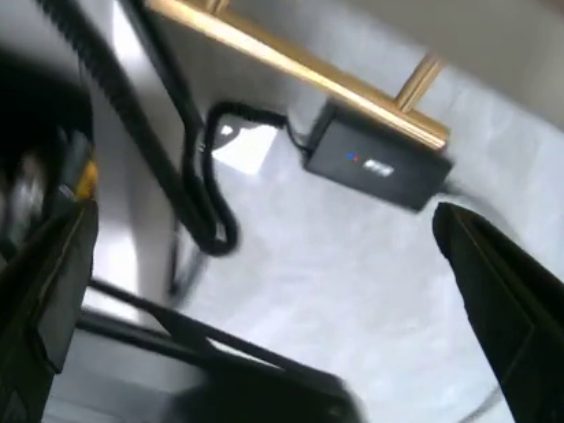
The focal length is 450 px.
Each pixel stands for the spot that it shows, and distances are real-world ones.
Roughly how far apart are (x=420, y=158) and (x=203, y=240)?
13.97 inches

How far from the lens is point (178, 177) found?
17.29 inches

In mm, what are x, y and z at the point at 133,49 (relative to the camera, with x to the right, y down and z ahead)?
(-125, -136, 369)

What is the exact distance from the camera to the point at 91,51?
35.0cm

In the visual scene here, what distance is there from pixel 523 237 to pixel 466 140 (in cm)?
22.2

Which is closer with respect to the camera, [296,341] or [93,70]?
[93,70]

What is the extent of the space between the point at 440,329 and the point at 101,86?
2.497 feet

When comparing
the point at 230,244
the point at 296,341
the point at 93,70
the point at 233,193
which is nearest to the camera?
the point at 93,70

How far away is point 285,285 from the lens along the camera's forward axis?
0.806 metres

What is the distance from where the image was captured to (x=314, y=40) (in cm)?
58.9

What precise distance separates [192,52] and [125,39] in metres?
0.221

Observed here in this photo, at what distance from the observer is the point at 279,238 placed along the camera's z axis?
0.744 metres

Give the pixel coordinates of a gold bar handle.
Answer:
(293,65)

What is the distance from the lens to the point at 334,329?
877mm

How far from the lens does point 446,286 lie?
0.824m

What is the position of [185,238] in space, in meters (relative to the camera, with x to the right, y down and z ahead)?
(-0.108, 0.030, 0.490)

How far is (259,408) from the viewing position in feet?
0.929

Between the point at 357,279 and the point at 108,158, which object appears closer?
the point at 108,158
